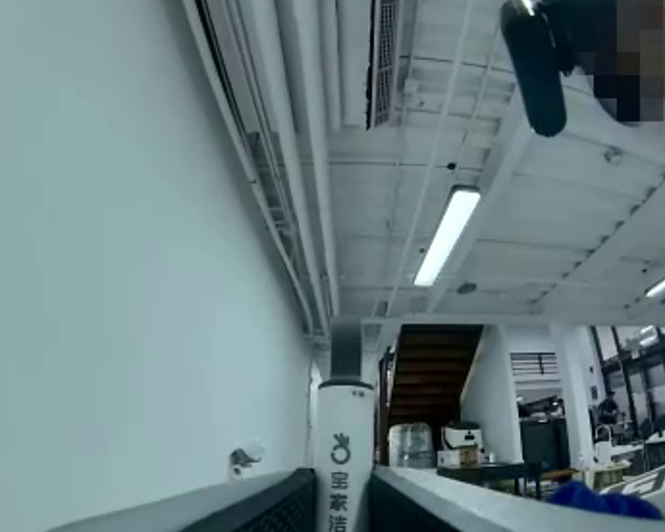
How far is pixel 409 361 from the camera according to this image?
3979 mm

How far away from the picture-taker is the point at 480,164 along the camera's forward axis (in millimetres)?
1989

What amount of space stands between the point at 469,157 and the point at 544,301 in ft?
9.019

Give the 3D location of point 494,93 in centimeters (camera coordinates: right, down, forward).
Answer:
(94.0, -107.2, 155.1)

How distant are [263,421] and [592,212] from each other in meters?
3.354

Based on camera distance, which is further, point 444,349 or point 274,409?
point 444,349

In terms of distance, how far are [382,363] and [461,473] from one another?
239.9 centimetres

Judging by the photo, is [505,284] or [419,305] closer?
[505,284]

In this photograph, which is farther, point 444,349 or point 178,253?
point 444,349

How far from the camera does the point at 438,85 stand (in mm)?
1560

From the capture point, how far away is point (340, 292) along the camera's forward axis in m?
3.574

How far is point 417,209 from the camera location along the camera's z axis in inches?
83.75

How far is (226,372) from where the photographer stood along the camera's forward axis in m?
1.445

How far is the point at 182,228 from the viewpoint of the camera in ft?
3.770

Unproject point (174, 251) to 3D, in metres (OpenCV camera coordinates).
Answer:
(-0.612, -0.072, 1.079)

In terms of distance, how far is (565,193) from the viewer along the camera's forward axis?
204.6 centimetres

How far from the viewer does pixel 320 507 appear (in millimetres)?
84

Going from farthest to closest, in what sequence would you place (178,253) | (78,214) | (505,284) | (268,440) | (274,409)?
(505,284) > (274,409) > (268,440) > (178,253) > (78,214)

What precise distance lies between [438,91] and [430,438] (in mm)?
4043

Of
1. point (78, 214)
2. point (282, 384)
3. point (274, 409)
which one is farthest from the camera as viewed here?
point (282, 384)

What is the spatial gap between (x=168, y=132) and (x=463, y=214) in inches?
68.40

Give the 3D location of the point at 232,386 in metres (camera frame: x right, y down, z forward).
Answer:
(-0.573, 0.661, 1.499)

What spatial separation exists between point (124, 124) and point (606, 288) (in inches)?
187.80
